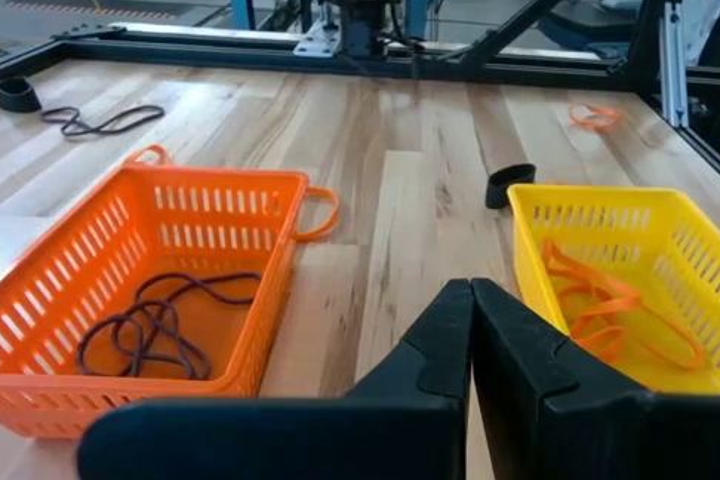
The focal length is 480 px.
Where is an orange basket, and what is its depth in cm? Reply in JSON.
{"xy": [168, 220], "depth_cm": 29.1}
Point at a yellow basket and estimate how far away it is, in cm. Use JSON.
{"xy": [639, 231], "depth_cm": 30.5}
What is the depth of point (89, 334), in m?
0.235
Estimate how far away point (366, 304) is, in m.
0.280
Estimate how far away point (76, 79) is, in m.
0.540
